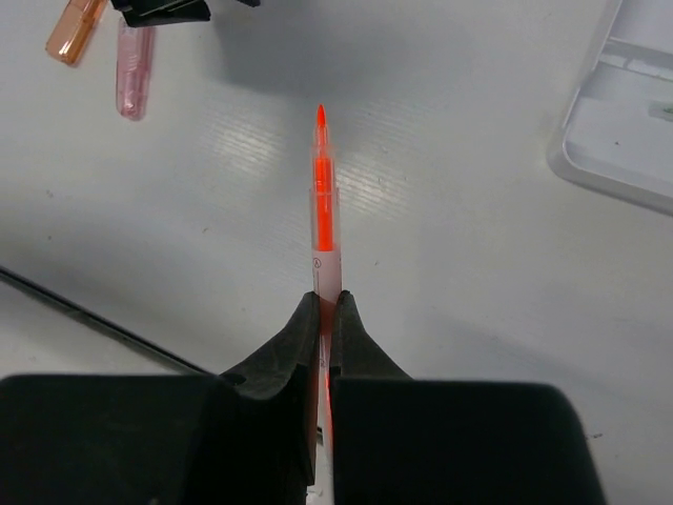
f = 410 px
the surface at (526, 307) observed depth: 0.288 metres
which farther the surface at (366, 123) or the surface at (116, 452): the surface at (366, 123)
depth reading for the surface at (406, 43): 0.304 metres
